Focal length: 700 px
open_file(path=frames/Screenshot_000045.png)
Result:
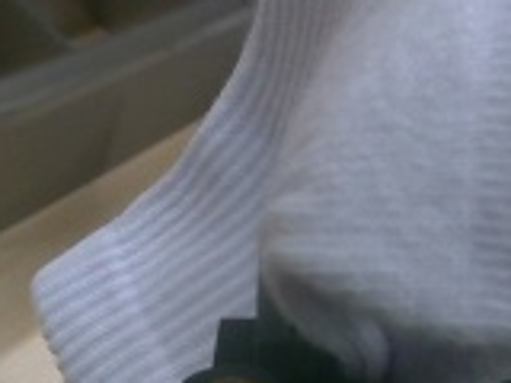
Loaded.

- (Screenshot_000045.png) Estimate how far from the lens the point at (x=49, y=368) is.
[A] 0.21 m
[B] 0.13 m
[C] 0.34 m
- [A] 0.21 m
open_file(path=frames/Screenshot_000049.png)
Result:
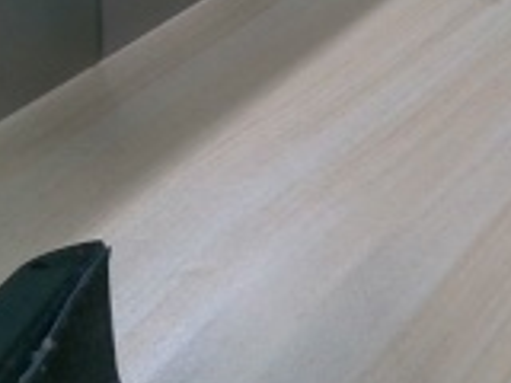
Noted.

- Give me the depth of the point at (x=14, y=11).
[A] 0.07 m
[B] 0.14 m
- [B] 0.14 m
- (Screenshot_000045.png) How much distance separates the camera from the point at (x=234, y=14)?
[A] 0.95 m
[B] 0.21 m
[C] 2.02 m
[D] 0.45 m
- [B] 0.21 m
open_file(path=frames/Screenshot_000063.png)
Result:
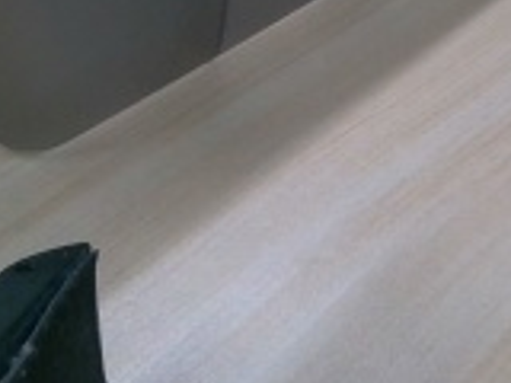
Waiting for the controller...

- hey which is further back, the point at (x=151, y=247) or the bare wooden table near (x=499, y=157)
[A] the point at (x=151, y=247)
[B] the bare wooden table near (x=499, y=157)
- [B] the bare wooden table near (x=499, y=157)
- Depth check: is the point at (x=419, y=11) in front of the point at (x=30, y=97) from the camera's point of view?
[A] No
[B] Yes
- [A] No
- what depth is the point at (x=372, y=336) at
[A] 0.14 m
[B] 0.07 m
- [A] 0.14 m
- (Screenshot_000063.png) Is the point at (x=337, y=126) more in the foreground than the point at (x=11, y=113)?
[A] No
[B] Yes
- [A] No
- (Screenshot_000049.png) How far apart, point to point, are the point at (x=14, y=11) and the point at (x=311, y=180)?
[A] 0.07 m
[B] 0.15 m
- [A] 0.07 m
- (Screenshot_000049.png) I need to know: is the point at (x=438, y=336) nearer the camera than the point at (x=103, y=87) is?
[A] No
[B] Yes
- [B] Yes
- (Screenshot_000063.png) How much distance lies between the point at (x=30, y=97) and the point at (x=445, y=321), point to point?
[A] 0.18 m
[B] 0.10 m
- [B] 0.10 m
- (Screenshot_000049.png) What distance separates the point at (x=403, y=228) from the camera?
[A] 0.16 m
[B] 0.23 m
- [A] 0.16 m
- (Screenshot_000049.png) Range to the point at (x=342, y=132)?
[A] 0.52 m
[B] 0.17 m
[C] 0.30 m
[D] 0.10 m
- [B] 0.17 m
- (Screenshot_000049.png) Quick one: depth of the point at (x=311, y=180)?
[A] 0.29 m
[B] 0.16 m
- [B] 0.16 m
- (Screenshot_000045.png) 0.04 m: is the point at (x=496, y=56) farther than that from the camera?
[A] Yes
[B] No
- [A] Yes
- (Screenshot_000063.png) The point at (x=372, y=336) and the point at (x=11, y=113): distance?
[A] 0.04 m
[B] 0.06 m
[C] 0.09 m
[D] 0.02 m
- [C] 0.09 m
